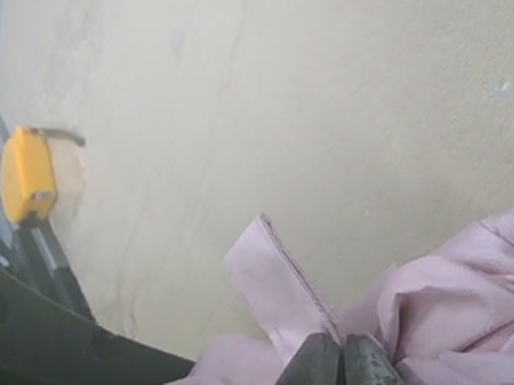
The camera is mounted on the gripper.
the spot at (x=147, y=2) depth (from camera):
36.7 cm.
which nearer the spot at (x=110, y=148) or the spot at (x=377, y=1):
The spot at (x=377, y=1).
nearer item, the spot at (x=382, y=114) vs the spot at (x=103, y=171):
The spot at (x=382, y=114).
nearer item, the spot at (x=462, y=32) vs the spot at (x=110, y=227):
The spot at (x=462, y=32).
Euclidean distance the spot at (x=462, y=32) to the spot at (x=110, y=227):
27.4 cm.
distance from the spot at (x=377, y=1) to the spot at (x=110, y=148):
23.2 cm.
